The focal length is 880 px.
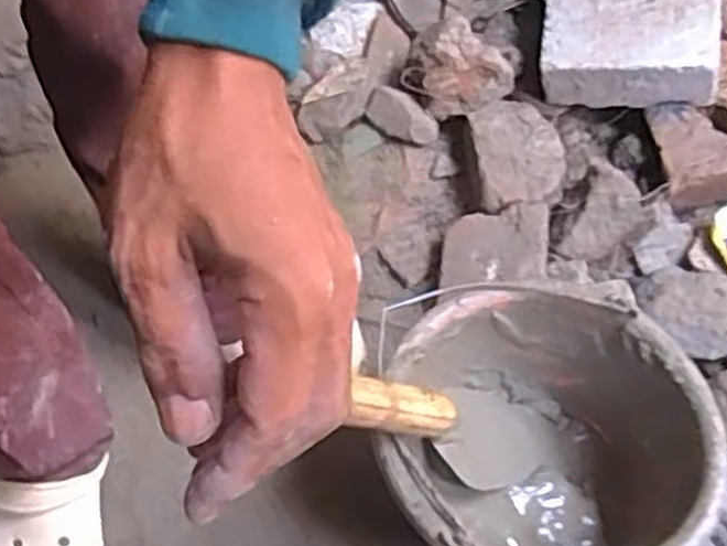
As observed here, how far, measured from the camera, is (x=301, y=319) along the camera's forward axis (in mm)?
273

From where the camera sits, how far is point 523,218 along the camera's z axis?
864 mm

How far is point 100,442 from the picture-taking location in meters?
0.662

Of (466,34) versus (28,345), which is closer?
(28,345)

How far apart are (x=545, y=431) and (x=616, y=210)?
9.79 inches

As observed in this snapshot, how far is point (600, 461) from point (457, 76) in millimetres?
427

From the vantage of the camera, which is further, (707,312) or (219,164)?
(707,312)

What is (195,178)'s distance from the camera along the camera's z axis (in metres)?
0.269

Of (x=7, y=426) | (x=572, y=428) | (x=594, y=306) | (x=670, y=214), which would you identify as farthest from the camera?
(x=670, y=214)

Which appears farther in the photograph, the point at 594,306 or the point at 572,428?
the point at 572,428

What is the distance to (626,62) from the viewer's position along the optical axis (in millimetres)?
869

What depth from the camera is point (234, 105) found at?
279 mm

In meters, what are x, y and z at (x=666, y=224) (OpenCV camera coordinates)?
(0.313, -0.050, 0.883)

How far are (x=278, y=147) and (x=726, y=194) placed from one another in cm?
70.8

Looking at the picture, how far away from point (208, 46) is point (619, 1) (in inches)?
28.78

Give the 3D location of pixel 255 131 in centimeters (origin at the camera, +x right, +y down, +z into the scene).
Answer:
(-3.4, -4.4, 28.3)

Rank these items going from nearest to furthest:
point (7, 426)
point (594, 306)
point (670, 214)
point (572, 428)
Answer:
point (7, 426), point (594, 306), point (572, 428), point (670, 214)

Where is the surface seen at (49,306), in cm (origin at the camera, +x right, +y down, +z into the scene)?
(-22.4, 2.4, 65.1)

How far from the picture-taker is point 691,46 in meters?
0.855

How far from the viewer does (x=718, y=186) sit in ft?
2.849

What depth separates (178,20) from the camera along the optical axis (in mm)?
278

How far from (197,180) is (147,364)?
0.205ft

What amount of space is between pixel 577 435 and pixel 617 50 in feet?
1.285
